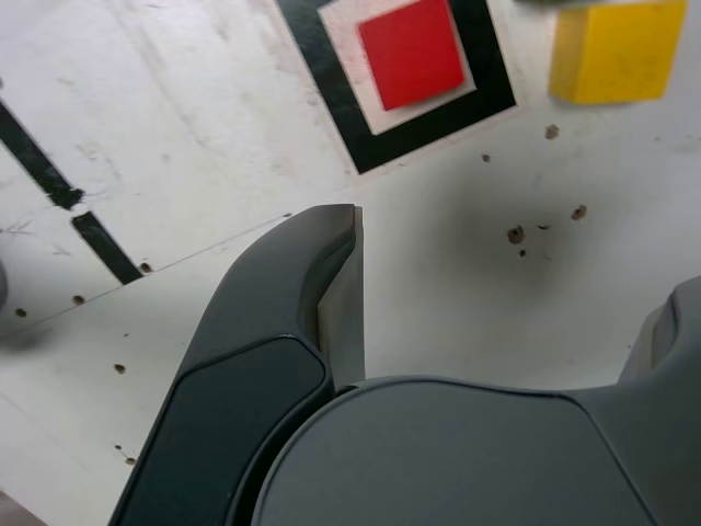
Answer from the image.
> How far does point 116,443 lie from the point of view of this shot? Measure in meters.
Approx. 0.402 meters
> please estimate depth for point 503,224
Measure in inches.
Approx. 10.7 inches
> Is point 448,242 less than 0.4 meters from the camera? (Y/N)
Y
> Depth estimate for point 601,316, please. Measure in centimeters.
Approx. 29.8 centimeters
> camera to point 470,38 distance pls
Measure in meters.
Approx. 0.223 meters
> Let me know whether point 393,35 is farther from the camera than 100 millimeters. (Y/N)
Y
